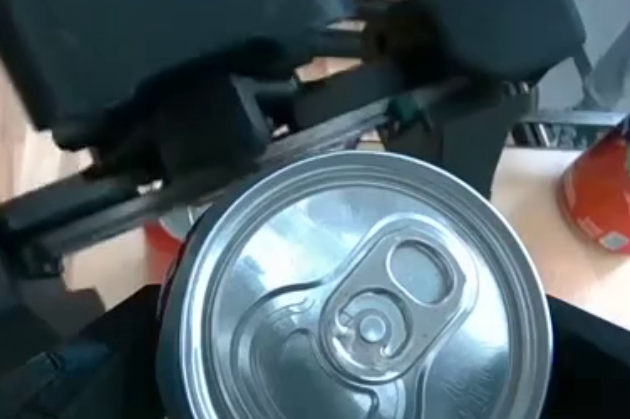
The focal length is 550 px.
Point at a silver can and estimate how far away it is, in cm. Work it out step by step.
Pixel: (357, 347)
Endpoints: (163, 330), (549, 346)
Size in the image = √((549 - 163)² + (346 - 330)²) = 386 px
Actual size ≈ 5.6 cm
Depth = focal length × actual size / size in the image = 550 × 5.6 / 386 = 8.0 cm
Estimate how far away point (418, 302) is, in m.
0.078
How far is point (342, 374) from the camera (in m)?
0.075
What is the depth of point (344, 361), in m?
0.075
